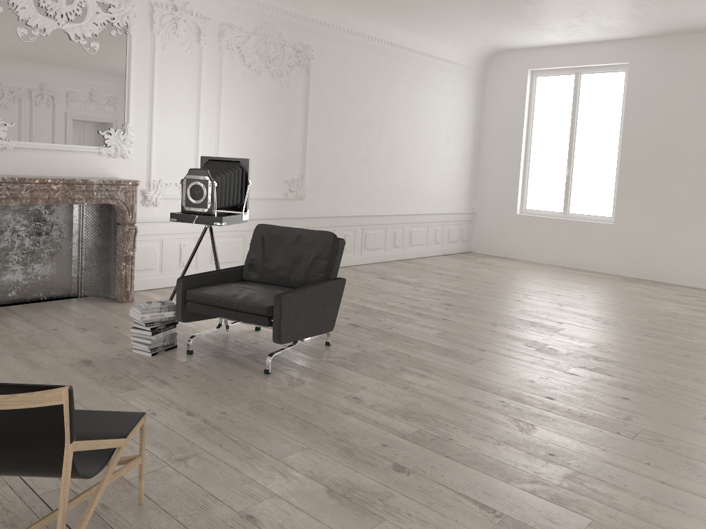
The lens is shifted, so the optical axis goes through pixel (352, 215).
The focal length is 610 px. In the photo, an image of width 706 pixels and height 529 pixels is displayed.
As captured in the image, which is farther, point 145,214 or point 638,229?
point 638,229

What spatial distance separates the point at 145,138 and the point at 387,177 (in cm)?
421

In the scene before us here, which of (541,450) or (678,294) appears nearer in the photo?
(541,450)

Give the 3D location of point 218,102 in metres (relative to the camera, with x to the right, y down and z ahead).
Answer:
(-1.60, -1.35, 7.26)

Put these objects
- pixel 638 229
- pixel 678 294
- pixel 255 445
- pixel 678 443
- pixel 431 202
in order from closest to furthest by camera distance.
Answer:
pixel 255 445, pixel 678 443, pixel 678 294, pixel 638 229, pixel 431 202

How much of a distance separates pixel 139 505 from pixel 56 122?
14.5ft

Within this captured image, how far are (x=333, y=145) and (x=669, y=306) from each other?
490 cm

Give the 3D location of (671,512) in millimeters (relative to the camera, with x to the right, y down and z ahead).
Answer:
(1469, 1369, 2807)

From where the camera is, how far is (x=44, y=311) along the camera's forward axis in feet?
18.5

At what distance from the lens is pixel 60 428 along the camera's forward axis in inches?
76.0

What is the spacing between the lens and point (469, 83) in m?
11.2

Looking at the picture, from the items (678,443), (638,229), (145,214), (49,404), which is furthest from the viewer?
(638,229)

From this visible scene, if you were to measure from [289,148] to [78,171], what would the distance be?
2830 millimetres

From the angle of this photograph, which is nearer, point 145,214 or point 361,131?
point 145,214

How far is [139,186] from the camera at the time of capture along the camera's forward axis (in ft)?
21.7

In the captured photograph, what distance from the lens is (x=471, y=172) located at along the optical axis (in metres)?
11.6

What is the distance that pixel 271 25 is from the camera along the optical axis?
7722mm

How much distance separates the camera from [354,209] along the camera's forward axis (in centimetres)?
924

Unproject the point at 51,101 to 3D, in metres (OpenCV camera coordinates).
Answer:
(-2.91, -1.10, 5.87)

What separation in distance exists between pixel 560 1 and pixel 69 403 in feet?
25.6

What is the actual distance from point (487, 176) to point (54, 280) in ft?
25.9

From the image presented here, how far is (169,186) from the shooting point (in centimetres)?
690

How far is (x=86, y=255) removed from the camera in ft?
20.6
